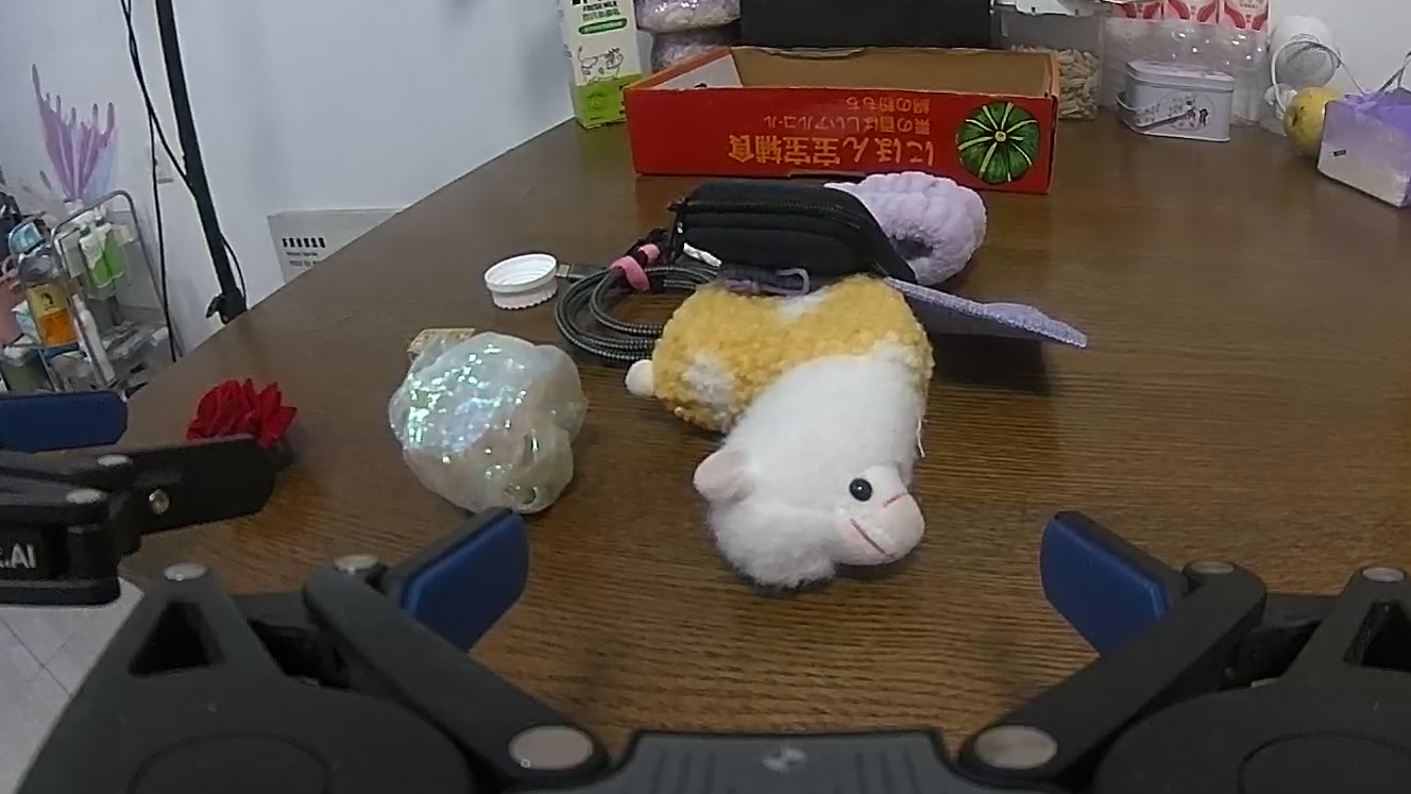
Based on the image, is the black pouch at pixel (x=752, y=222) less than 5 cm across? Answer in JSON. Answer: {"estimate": true}
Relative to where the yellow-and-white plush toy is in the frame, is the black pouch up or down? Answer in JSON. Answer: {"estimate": "up"}
